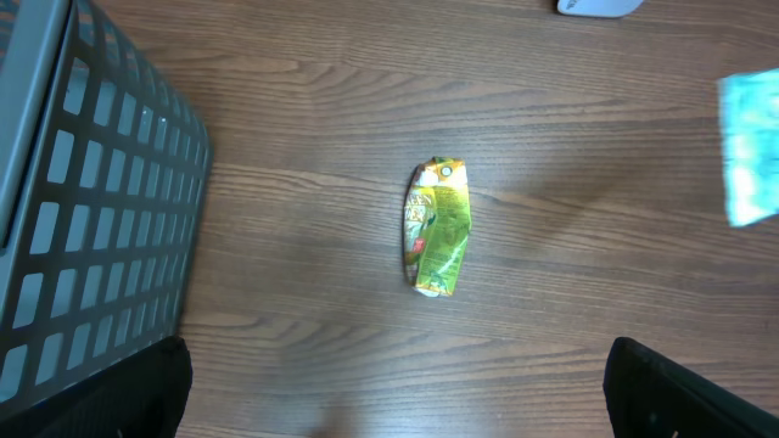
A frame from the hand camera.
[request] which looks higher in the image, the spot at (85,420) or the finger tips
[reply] The finger tips
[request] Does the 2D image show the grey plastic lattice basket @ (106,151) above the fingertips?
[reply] Yes
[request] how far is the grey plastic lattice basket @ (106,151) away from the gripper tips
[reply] About 227 mm
